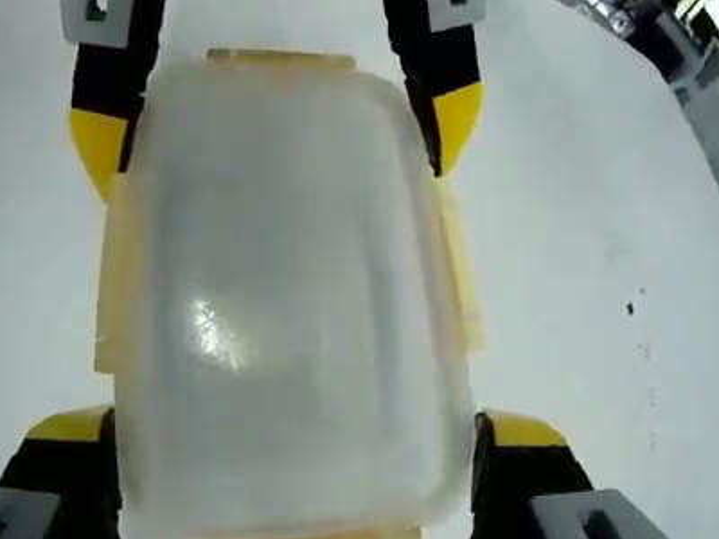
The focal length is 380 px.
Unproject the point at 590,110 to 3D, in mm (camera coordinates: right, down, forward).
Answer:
(265, -166, 341)

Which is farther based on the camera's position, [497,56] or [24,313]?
[497,56]

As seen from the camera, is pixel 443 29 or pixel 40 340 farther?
pixel 40 340

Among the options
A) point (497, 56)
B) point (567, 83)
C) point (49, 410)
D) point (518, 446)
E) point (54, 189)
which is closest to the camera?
point (518, 446)

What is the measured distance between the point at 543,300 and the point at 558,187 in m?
0.10

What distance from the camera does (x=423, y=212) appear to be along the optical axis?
0.14 meters

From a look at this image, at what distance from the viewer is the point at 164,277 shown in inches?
4.28

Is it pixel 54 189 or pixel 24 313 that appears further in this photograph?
pixel 54 189

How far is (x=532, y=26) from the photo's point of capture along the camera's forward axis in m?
0.37

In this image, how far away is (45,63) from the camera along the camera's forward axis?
16.6cm

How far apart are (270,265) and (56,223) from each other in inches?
4.95

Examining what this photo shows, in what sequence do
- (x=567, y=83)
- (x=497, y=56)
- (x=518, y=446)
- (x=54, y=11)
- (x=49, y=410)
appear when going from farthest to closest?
(x=567, y=83)
(x=497, y=56)
(x=54, y=11)
(x=49, y=410)
(x=518, y=446)

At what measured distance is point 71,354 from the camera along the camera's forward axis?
0.13 meters

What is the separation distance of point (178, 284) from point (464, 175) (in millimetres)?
188

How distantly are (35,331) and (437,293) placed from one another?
178 mm

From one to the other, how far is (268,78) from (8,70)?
222 mm

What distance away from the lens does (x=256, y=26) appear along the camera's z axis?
0.23 metres

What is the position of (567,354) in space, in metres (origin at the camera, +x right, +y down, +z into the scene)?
(0.138, 0.056, 0.221)

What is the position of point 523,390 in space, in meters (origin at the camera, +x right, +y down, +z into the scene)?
(0.098, 0.070, 0.202)

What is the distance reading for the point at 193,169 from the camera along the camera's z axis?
0.12m

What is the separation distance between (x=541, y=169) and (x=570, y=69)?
0.717 ft

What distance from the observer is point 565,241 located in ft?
0.82

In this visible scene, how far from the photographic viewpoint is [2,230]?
13.3 centimetres
